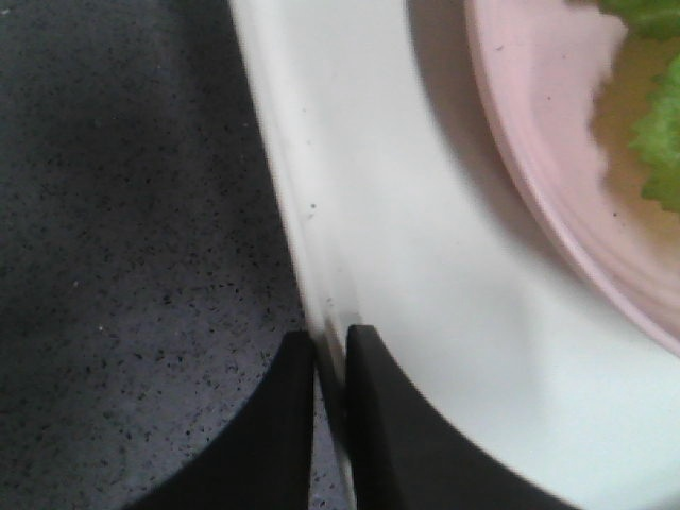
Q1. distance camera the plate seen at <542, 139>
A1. approximately 13.6 centimetres

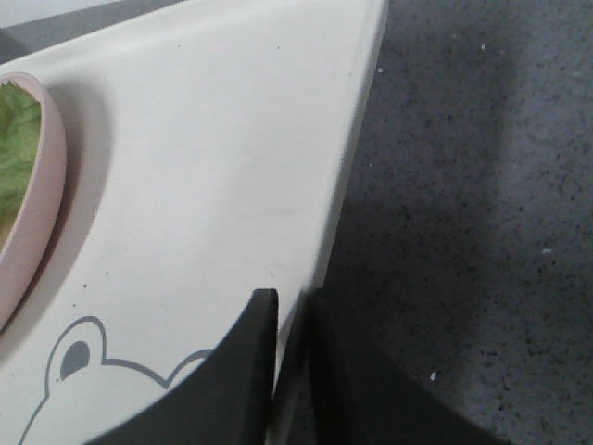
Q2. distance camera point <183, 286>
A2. approximately 17.7 centimetres

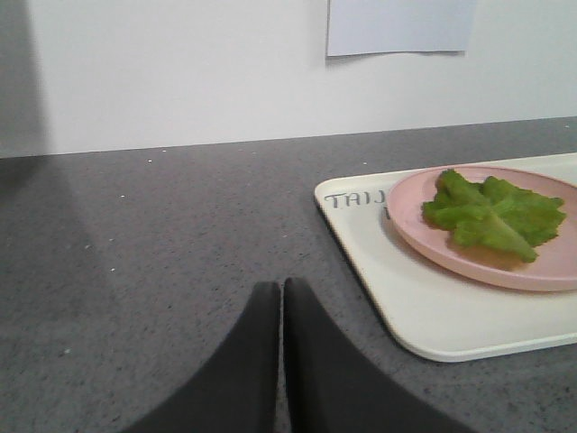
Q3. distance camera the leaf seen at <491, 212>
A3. approximately 38.7 centimetres

